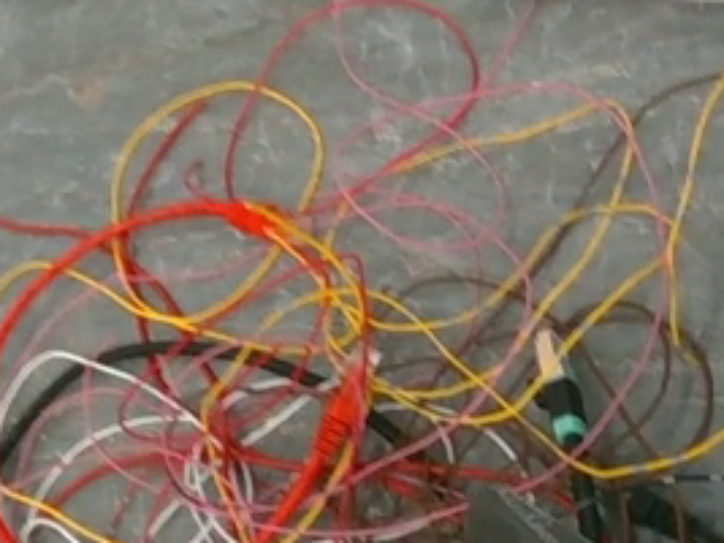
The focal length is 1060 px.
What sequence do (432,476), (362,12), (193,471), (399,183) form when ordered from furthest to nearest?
(362,12)
(399,183)
(193,471)
(432,476)

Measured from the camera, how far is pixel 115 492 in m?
0.431

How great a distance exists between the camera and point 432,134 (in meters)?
0.452

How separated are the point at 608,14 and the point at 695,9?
0.107 ft

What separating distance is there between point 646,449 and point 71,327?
259 millimetres

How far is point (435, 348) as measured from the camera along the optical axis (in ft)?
1.342

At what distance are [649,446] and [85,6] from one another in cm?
37.7

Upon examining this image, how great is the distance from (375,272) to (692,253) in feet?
0.390

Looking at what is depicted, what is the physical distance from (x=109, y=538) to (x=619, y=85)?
27.1 cm

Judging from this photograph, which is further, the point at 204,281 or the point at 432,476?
the point at 204,281

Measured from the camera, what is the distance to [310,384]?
418 millimetres

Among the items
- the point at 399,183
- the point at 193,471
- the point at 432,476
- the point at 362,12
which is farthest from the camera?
the point at 362,12

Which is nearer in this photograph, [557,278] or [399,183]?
[557,278]

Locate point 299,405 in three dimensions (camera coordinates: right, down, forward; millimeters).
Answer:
(-25, 53, 414)

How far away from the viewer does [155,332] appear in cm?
46.1

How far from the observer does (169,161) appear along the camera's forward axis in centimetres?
50.0

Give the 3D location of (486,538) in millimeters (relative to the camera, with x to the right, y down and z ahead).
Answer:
(16, 35, 140)

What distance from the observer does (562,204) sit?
1.371 ft

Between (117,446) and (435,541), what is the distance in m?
0.149

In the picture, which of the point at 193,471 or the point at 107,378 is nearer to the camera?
the point at 193,471

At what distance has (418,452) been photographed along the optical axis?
0.389 metres

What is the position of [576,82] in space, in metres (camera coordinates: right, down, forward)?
(0.083, -0.073, 0.439)

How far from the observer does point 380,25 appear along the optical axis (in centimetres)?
48.9
